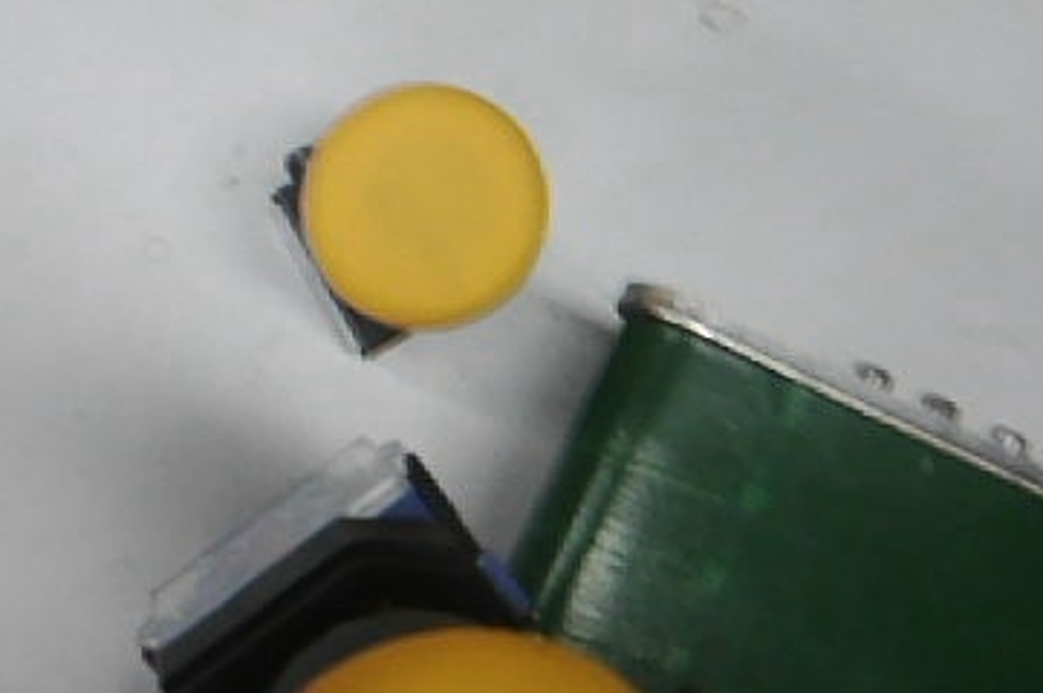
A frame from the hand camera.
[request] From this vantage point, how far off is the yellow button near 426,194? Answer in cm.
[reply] 21.9 centimeters
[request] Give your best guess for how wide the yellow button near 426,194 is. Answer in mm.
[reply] 38 millimeters
